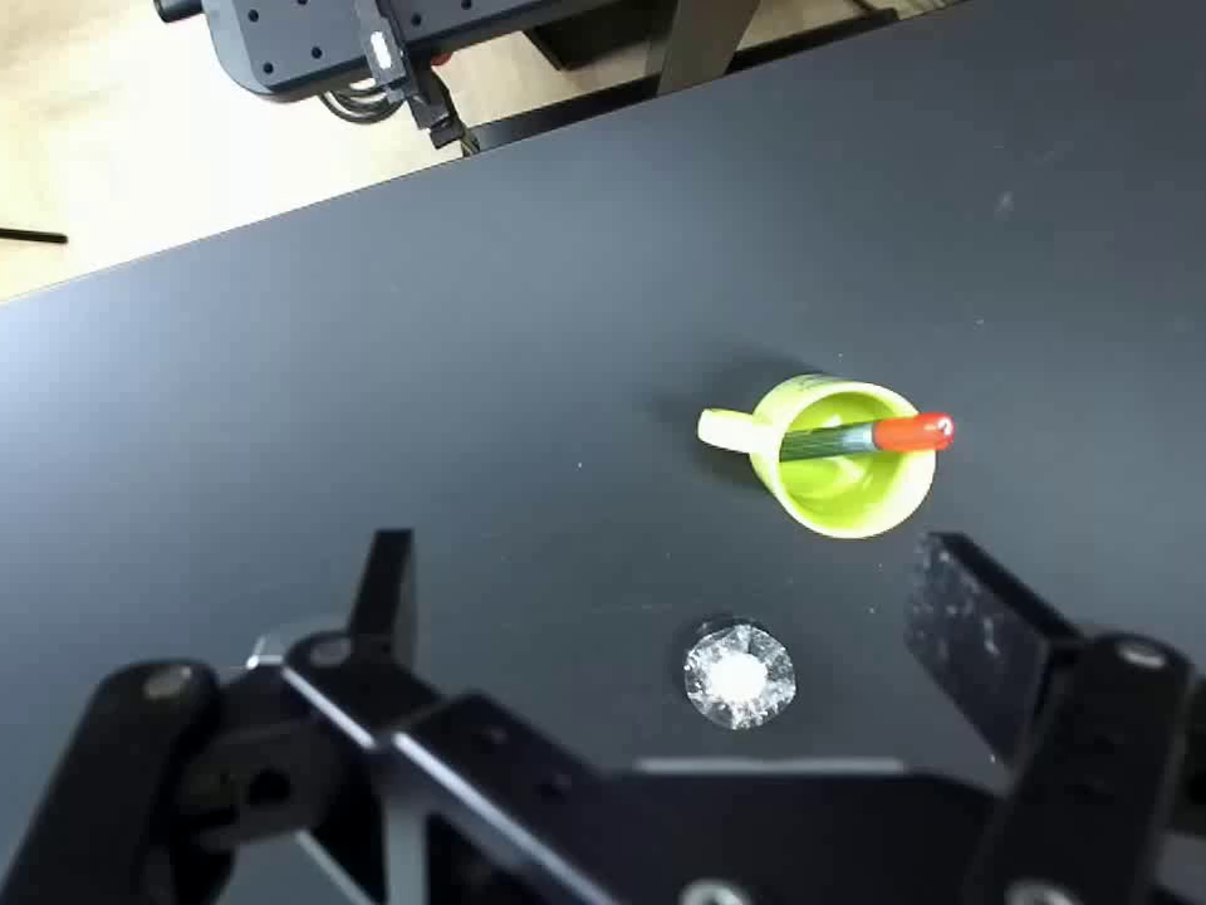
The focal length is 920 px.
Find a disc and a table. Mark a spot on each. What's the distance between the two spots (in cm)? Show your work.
Disc: at (741, 676), depth: about 61.2 cm
Table: at (251, 427), depth: about 64.5 cm
Difference across the image: about 37.3 cm
Depth difference = 64.5 - 61.2 = 3.3 cm
Distance = sqrt(difference across the image^2 + depth difference^2) = sqrt(37.3^2 + 3.3^2) = 37.4 cm
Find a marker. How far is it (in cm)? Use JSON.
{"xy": [867, 439], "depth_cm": 51.0}
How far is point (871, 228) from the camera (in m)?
0.58
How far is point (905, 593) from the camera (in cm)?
61.0
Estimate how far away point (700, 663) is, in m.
0.62
